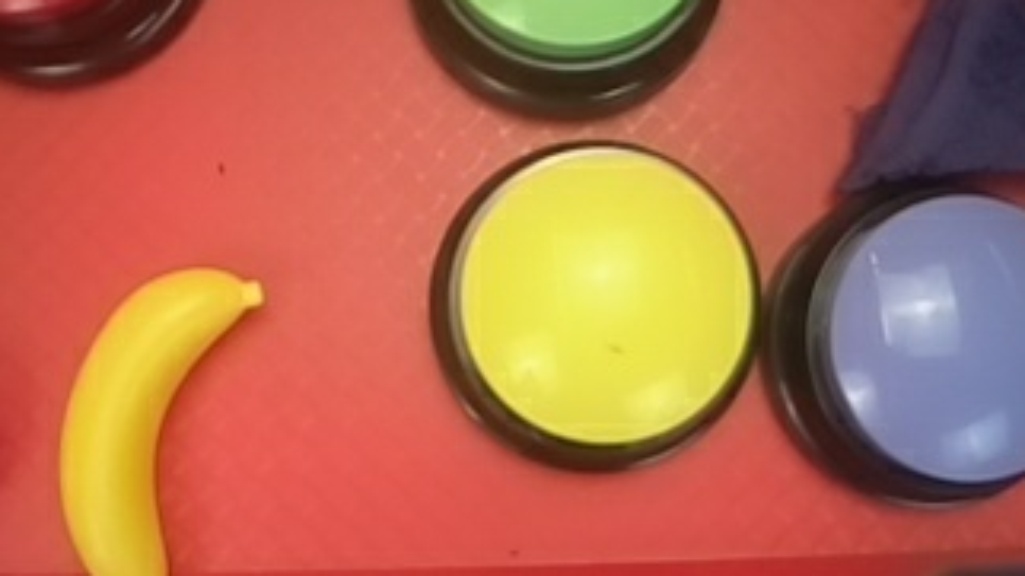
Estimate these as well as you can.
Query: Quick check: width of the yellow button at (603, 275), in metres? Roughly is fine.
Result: Around 0.07 m
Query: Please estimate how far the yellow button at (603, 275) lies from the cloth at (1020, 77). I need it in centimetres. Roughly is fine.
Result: Around 13 cm
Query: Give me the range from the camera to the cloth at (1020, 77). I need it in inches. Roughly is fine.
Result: Around 11 in
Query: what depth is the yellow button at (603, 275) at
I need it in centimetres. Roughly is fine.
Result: Around 25 cm
